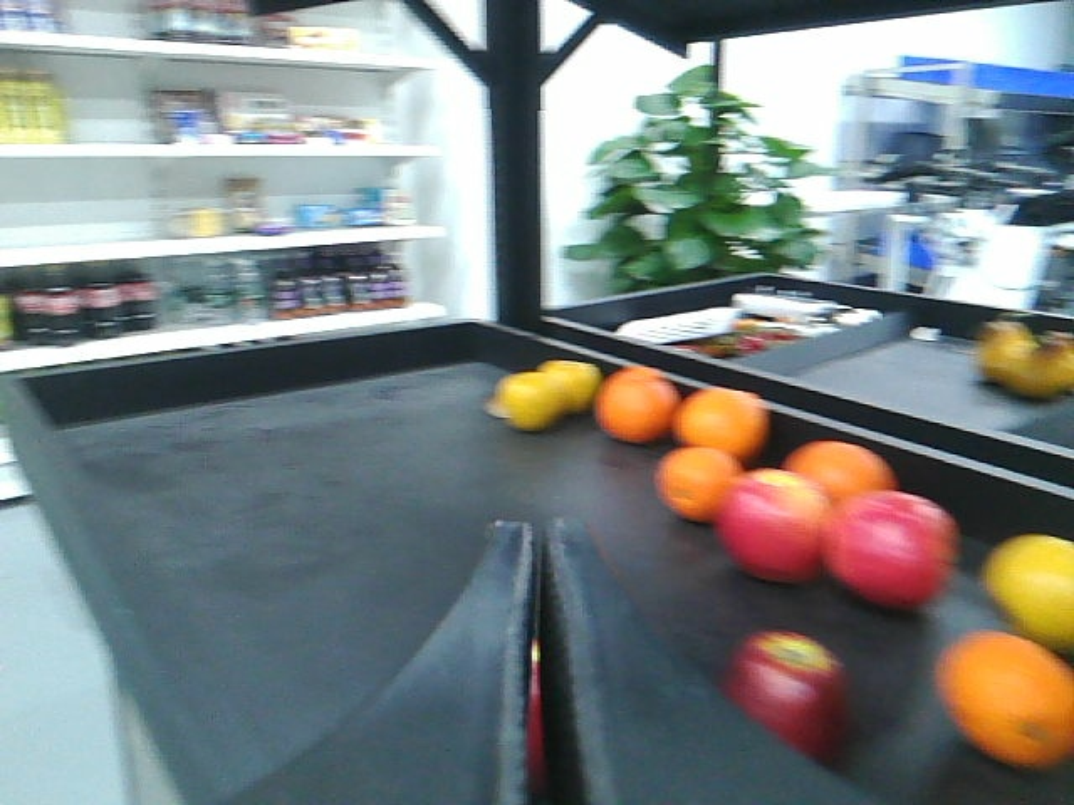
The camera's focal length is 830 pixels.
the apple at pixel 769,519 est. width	0.083 meters.
